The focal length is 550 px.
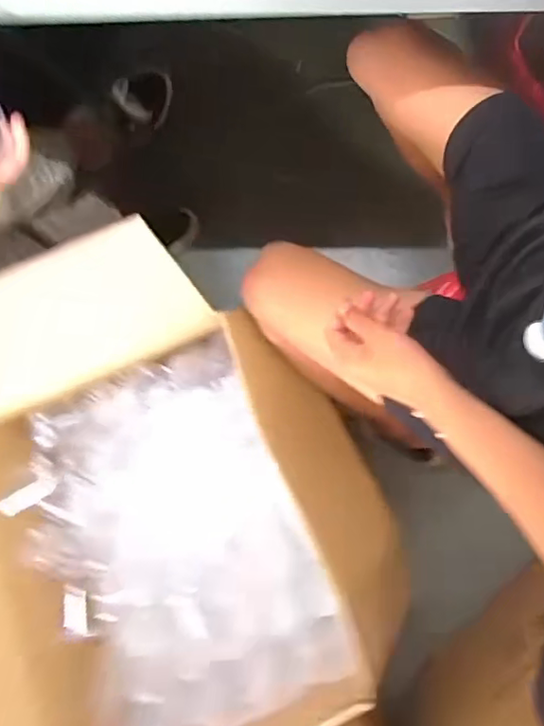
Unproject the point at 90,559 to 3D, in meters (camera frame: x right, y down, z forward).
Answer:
(-0.208, 0.223, 0.857)

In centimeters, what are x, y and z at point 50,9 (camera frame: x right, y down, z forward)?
(-20.3, -33.1, 49.9)

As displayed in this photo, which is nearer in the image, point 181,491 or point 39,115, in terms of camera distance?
point 181,491

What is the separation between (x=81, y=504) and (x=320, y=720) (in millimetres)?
390

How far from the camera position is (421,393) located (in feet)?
1.625

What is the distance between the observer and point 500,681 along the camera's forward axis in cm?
88.3

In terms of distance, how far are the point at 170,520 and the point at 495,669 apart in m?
0.527

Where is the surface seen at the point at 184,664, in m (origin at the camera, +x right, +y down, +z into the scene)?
(-0.089, 0.364, 0.886)

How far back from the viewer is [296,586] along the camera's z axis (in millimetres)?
849

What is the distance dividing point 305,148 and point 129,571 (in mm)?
812

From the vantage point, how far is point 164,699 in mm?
897

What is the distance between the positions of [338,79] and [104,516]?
851 mm

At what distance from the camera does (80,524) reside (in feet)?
2.818

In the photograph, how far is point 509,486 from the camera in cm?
44.0

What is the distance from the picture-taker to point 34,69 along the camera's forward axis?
0.961 m

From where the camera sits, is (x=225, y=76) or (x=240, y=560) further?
(x=225, y=76)

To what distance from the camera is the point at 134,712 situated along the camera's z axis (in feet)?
2.904

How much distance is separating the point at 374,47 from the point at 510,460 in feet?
1.611

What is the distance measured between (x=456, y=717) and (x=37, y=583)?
61.2cm

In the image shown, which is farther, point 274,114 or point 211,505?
point 274,114

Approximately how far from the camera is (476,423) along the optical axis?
1.551ft
